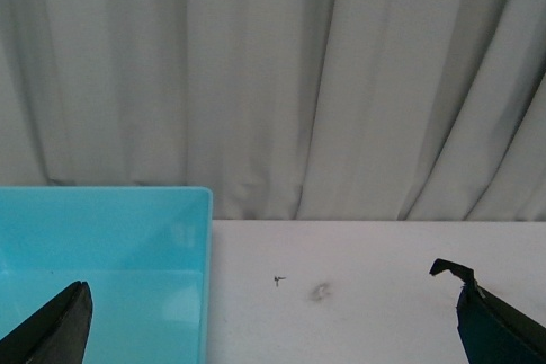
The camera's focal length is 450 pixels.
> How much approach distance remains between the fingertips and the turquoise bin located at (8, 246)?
The turquoise bin located at (8, 246): 302 mm.
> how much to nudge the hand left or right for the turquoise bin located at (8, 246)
236 mm to the left.
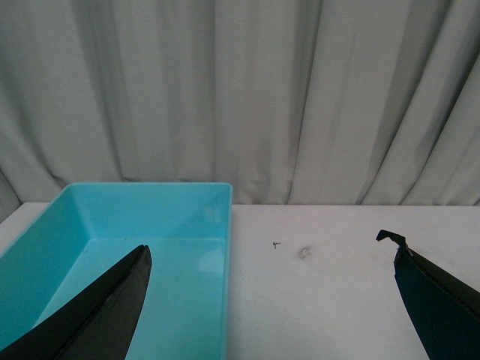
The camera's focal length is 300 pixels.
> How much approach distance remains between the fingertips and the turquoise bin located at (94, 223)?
The turquoise bin located at (94, 223): 301 mm.
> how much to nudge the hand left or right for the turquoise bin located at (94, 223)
239 mm to the left.
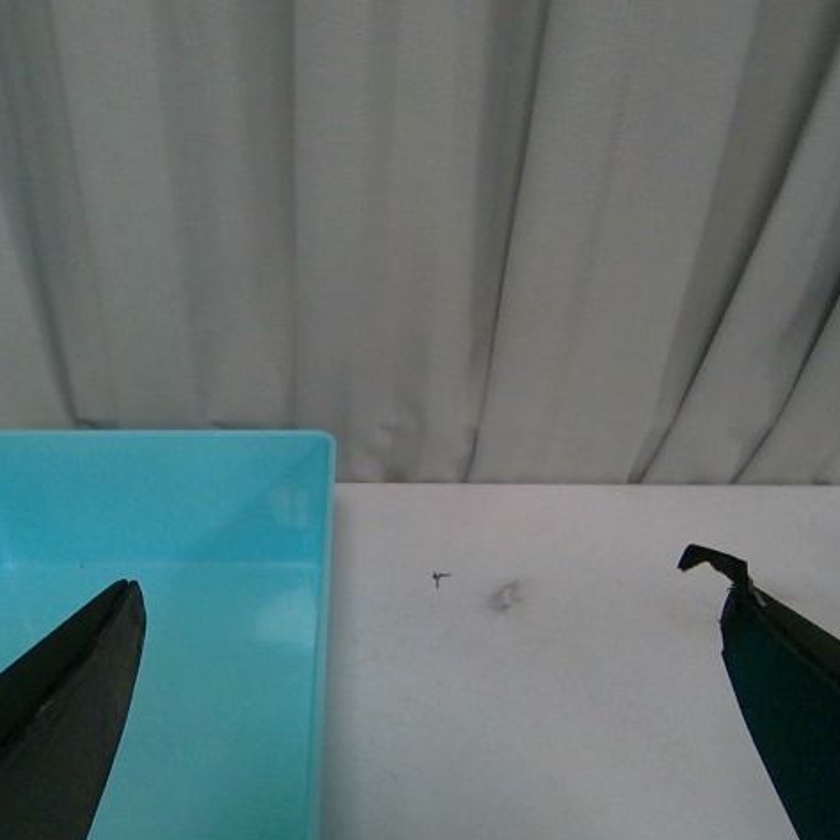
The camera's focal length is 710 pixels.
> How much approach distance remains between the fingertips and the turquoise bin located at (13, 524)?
The turquoise bin located at (13, 524): 302 mm.
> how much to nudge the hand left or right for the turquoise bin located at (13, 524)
236 mm to the left.
